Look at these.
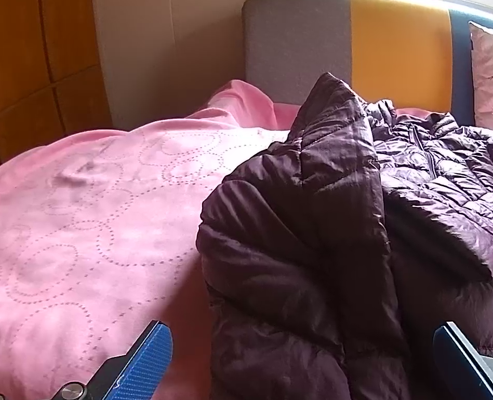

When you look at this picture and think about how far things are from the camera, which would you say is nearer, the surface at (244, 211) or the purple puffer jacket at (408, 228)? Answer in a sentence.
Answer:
Depth-wise, of the surface at (244, 211) and the purple puffer jacket at (408, 228), the nearer is the purple puffer jacket at (408, 228).
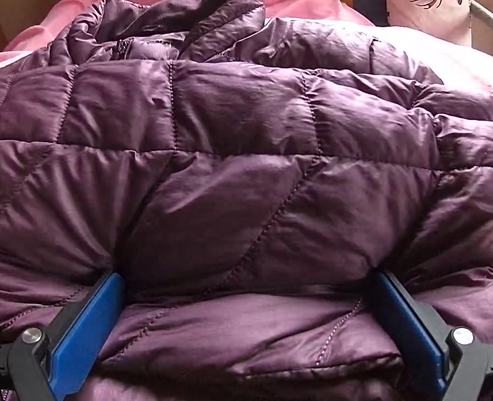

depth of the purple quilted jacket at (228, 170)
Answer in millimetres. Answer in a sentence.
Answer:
The camera depth at the purple quilted jacket at (228, 170) is 99 millimeters.
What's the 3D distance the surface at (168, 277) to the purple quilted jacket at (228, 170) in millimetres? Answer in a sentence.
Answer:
A string stretched from the surface at (168, 277) to the purple quilted jacket at (228, 170) would measure 45 millimeters.
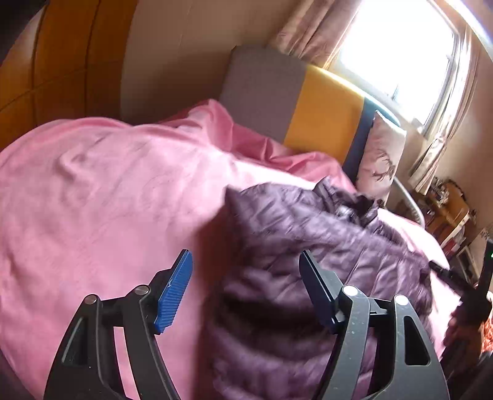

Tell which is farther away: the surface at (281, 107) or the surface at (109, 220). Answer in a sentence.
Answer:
Of the surface at (281, 107) and the surface at (109, 220), the one with the larger depth is the surface at (281, 107).
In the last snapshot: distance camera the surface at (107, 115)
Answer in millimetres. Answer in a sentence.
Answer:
In camera coordinates, the surface at (107, 115) has a depth of 1005 millimeters.
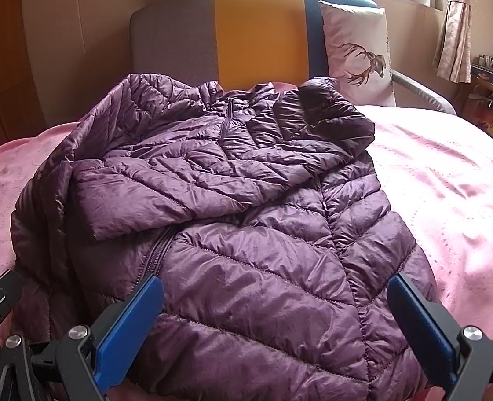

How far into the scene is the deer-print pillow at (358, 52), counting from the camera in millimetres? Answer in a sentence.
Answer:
The deer-print pillow at (358, 52) is at a depth of 942 millimeters.
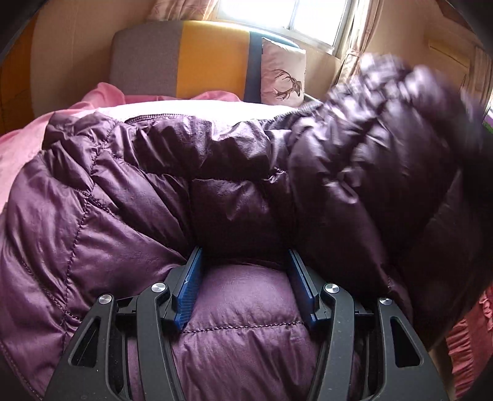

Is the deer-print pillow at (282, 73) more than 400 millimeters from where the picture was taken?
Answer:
Yes.
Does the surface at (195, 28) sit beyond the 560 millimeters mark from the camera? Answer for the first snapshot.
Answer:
Yes.
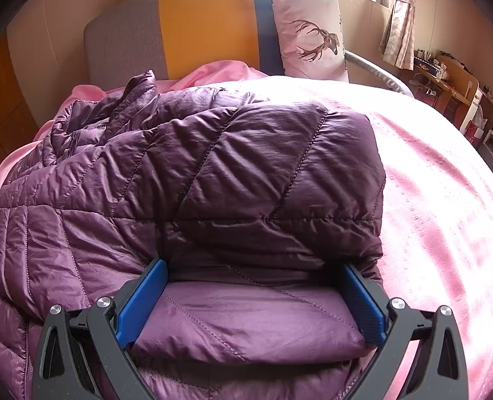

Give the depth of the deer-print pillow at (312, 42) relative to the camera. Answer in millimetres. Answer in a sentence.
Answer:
By my estimate, the deer-print pillow at (312, 42) is 591 millimeters from the camera.
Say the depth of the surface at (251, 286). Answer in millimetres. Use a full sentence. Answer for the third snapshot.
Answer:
The distance from the camera to the surface at (251, 286) comes out to 185 millimeters.
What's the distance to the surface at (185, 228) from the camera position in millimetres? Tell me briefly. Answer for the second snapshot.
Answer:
The camera depth at the surface at (185, 228) is 98 millimeters.
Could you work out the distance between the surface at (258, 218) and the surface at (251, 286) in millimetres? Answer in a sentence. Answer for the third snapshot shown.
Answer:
The actual distance between the surface at (258, 218) and the surface at (251, 286) is close to 90 millimeters.
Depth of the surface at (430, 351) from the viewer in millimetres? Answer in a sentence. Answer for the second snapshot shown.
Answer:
The distance between the lens and the surface at (430, 351) is 64 millimeters.
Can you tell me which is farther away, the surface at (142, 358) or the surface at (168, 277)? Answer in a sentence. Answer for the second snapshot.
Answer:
In terms of distance to the camera, between the surface at (142, 358) and the surface at (168, 277) the larger belongs to the surface at (168, 277).
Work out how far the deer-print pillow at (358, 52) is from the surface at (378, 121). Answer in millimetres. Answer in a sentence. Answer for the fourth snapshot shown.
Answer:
As the crow flies, the deer-print pillow at (358, 52) to the surface at (378, 121) is 708 millimeters.
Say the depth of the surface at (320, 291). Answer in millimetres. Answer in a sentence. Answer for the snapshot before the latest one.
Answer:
The surface at (320, 291) lies at roughly 74 millimeters from the camera.
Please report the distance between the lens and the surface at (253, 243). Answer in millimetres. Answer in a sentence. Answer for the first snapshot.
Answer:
Measured from the camera, the surface at (253, 243) is 227 millimeters away.
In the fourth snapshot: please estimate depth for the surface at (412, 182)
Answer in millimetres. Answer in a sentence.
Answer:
The surface at (412, 182) appears at a camera distance of 296 millimeters.
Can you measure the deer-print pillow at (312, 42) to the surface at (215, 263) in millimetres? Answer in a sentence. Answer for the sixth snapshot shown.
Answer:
The actual distance between the deer-print pillow at (312, 42) and the surface at (215, 263) is close to 869 millimeters.
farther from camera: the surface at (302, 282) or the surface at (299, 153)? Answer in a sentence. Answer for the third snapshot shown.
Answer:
When the surface at (302, 282) and the surface at (299, 153) are compared by camera distance, the farther is the surface at (299, 153).
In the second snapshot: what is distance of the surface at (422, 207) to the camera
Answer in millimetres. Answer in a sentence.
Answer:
The estimated depth of the surface at (422, 207) from the camera is 99 millimeters.
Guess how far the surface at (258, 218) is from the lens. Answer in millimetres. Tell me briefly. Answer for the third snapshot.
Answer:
The depth of the surface at (258, 218) is 245 millimeters.
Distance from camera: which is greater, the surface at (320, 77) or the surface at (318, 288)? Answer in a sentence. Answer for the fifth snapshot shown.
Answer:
In terms of distance to the camera, between the surface at (320, 77) and the surface at (318, 288) the larger belongs to the surface at (320, 77).
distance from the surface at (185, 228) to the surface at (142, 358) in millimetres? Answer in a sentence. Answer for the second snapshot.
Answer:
The vector from the surface at (185, 228) to the surface at (142, 358) has a length of 47 millimeters.
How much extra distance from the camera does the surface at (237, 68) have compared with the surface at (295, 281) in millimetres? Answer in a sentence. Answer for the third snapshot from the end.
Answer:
With the surface at (295, 281) set to zero depth, the surface at (237, 68) sits at 887 millimeters.
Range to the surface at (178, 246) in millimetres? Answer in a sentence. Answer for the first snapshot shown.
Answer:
The distance from the camera to the surface at (178, 246) is 336 millimeters.
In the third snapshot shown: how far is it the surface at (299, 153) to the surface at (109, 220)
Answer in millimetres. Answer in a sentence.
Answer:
Going straight from the surface at (299, 153) to the surface at (109, 220) covers 930 millimeters.
